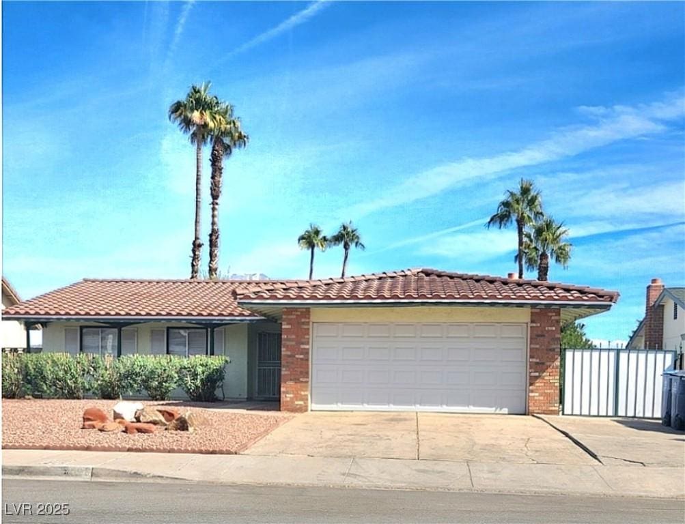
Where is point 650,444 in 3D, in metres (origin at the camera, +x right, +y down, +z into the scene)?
(5.54, 3.29, 12.97)

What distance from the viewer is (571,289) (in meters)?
16.8

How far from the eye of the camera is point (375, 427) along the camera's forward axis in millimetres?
14570

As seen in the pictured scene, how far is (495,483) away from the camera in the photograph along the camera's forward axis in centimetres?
968

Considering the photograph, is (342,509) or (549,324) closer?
(342,509)

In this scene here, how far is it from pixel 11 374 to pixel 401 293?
11.9m

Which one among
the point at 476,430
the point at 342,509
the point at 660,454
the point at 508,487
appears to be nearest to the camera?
the point at 342,509

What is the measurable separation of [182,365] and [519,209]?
1039 inches

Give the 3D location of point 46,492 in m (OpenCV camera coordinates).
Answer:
(-3.55, 2.77, 8.66)

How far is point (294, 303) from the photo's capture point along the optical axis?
17.0m

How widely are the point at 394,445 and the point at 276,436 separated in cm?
232

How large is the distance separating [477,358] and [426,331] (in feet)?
4.46

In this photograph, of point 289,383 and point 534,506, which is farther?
point 289,383

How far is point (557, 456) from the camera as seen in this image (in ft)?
38.2

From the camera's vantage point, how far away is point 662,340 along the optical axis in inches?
1410

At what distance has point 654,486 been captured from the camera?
379 inches

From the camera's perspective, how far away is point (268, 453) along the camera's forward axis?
1162 centimetres

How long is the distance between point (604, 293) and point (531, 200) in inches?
1030

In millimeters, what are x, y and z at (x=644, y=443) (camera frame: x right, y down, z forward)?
(5492, 3299, 13117)

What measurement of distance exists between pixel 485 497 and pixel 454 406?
8.20 meters

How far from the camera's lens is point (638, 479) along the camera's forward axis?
10.0 m

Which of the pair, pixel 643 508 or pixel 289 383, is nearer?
pixel 643 508

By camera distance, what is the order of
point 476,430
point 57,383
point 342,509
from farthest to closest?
1. point 57,383
2. point 476,430
3. point 342,509
